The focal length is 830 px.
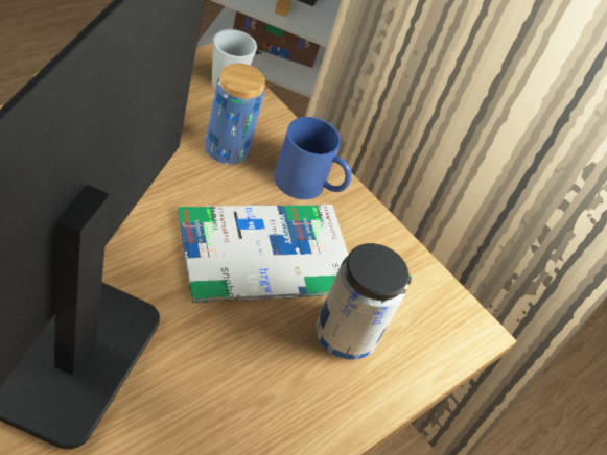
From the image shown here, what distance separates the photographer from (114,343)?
1029 millimetres

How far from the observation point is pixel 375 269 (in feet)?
3.340

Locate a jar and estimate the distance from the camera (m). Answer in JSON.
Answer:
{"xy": [234, 113], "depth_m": 1.201}

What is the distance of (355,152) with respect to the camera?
5.890ft

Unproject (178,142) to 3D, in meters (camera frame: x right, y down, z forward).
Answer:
(-0.166, -0.112, 1.104)

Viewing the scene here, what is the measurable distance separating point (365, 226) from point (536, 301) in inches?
18.32

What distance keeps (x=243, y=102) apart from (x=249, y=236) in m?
0.190

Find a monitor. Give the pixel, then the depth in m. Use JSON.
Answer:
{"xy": [31, 243], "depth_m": 0.760}

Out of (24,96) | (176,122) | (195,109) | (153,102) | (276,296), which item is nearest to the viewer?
(24,96)

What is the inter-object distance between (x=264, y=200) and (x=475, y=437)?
0.893 metres

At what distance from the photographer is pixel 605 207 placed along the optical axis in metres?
1.358

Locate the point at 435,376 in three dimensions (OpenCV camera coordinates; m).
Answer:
(0.177, 0.200, 1.121)

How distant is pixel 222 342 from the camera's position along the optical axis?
3.535 feet

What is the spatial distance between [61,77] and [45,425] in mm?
449

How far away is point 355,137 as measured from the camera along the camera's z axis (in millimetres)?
1776

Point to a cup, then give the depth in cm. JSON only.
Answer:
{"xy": [231, 46], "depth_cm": 138.3}

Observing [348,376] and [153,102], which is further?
[348,376]

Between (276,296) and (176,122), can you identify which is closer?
(176,122)

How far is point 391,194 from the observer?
69.17 inches

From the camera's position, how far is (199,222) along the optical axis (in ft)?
3.891
